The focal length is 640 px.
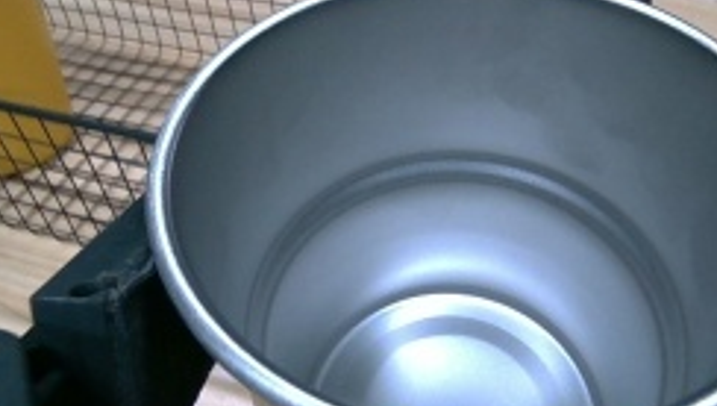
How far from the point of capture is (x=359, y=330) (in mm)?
124

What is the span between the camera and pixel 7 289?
0.881 feet

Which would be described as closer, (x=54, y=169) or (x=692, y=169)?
(x=692, y=169)

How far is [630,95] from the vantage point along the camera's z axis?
0.090 meters

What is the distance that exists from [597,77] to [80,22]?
399 mm

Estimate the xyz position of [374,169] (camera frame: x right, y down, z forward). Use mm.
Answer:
(3, -6, 109)

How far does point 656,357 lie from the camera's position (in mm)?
93

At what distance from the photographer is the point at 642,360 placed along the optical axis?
0.096 m

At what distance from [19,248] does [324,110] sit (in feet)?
0.771

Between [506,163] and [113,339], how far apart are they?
0.070 metres

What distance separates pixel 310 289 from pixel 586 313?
49 millimetres

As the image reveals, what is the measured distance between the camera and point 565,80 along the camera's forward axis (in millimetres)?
95

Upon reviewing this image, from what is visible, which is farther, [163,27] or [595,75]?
[163,27]

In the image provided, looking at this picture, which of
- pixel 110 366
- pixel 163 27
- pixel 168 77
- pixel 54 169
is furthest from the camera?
pixel 163 27

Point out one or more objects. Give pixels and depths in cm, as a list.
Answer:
- silver cup (492, 280): 12.4 cm

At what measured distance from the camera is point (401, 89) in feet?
0.327

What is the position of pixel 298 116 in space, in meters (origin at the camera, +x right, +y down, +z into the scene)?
(-0.009, -0.013, 0.094)

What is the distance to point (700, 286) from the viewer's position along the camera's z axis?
8.5 cm
